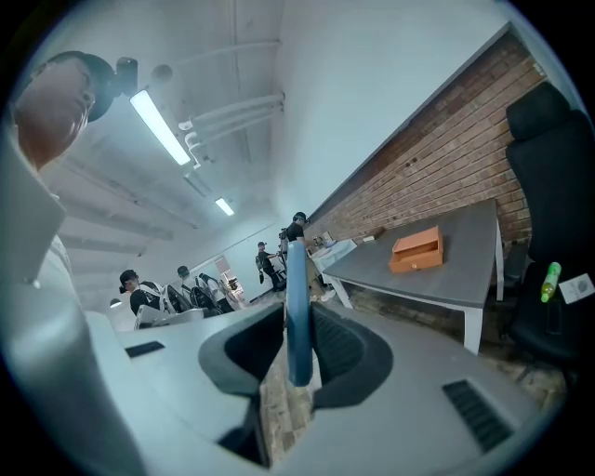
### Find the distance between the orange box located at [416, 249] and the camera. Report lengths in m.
0.568 meters

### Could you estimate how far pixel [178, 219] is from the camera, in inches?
135.9 inches

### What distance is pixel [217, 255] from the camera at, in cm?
461.5 centimeters

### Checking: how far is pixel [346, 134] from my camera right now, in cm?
103.2 centimeters

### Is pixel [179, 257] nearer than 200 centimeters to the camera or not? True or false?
false

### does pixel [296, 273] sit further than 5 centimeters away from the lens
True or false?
true

